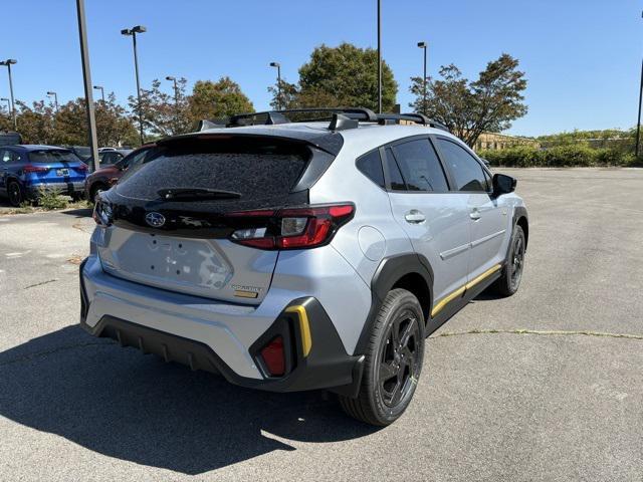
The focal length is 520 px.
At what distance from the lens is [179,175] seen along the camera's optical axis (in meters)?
2.81

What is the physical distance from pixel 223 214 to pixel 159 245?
1.62 ft

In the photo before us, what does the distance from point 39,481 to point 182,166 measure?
170 cm

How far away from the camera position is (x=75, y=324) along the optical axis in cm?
446

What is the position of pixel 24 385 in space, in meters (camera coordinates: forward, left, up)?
(3.39, 1.94, -0.94)

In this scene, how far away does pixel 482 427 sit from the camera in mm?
2902

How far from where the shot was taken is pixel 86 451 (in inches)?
105

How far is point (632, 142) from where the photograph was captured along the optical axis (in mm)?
38781

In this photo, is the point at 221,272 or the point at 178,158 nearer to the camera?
the point at 221,272

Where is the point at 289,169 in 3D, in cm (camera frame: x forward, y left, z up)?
(256, 16, 35)

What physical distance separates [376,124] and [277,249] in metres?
1.67

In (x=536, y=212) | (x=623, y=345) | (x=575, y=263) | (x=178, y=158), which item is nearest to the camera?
(x=178, y=158)

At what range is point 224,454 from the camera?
2.64m

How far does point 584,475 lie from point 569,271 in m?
4.48

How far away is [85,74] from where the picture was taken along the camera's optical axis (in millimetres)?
13125

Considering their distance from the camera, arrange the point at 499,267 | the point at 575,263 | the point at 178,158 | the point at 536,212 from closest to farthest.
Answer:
the point at 178,158 < the point at 499,267 < the point at 575,263 < the point at 536,212

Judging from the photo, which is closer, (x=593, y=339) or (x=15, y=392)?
(x=15, y=392)

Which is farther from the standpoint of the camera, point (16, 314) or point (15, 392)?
point (16, 314)

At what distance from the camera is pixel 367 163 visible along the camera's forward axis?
284 cm

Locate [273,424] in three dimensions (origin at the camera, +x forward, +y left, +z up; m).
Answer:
(2.95, 0.27, -1.04)

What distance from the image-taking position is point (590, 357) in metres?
3.83

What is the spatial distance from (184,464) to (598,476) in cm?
199

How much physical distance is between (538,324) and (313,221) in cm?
303
